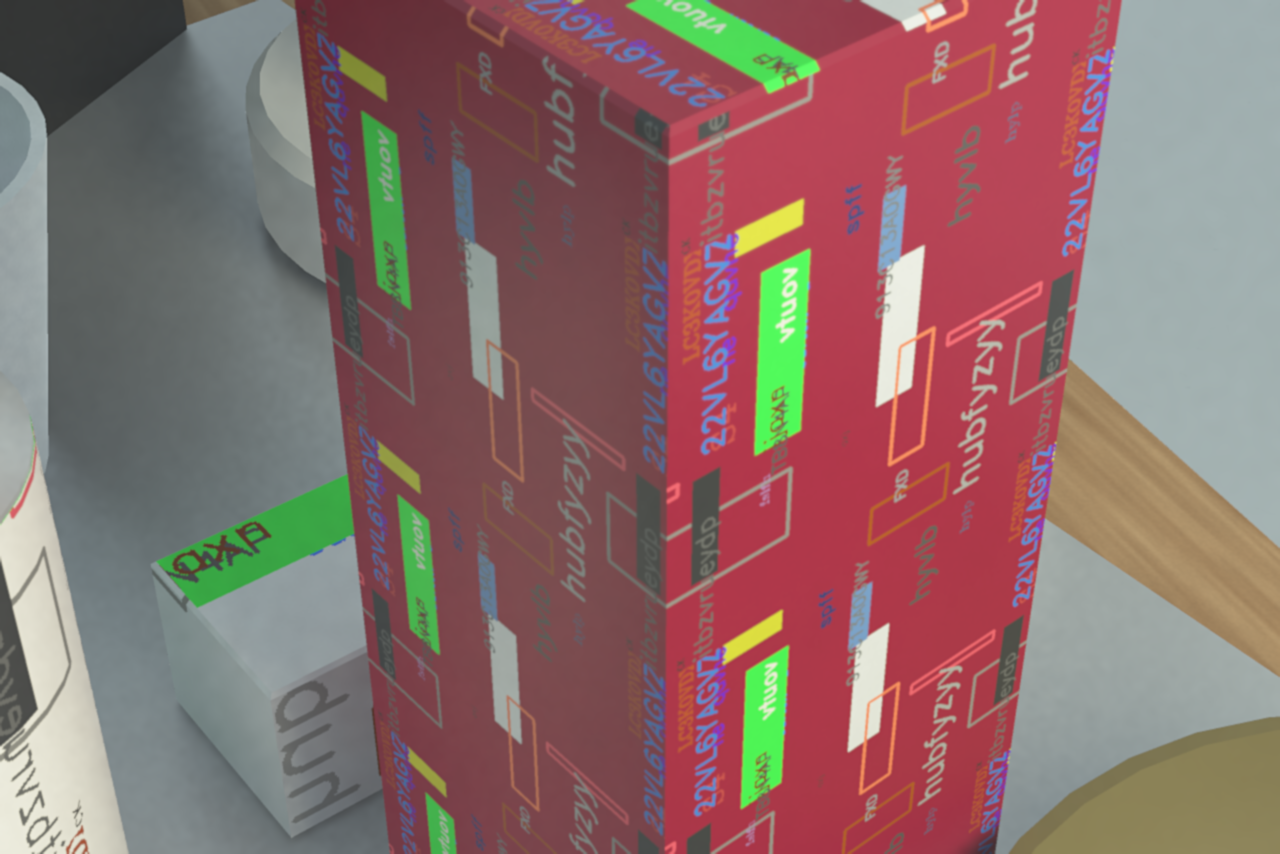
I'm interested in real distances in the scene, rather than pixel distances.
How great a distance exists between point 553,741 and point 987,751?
75mm

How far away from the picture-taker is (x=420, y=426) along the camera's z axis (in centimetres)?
29.2

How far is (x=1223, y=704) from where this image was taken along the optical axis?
16.82 inches

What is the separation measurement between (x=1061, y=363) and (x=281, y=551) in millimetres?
169

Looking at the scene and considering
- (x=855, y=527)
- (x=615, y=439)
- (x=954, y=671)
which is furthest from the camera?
(x=954, y=671)

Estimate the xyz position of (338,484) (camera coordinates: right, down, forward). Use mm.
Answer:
(-58, 11, 422)

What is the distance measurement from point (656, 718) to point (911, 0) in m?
0.093

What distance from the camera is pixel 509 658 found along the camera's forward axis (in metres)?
0.300

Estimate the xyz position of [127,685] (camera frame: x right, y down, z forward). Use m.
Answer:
(-0.100, 0.051, 0.432)

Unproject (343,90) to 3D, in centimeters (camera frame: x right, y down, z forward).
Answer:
(-3.6, -4.1, 27.0)

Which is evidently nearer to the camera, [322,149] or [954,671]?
[322,149]

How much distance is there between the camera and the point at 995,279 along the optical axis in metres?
0.273

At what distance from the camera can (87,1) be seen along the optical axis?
1.945 ft

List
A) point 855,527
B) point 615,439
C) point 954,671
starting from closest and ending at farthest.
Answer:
point 615,439 → point 855,527 → point 954,671

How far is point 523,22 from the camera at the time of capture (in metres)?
0.237

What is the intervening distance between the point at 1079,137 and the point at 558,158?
0.071m

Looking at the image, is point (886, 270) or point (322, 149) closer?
point (886, 270)

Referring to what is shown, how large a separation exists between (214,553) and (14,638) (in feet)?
0.346

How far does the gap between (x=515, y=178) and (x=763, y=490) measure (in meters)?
0.048

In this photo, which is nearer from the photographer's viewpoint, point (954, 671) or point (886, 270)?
point (886, 270)

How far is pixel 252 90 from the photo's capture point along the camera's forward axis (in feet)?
1.793

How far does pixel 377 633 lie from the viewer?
333 mm

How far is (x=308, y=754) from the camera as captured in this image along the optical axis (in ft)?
1.285
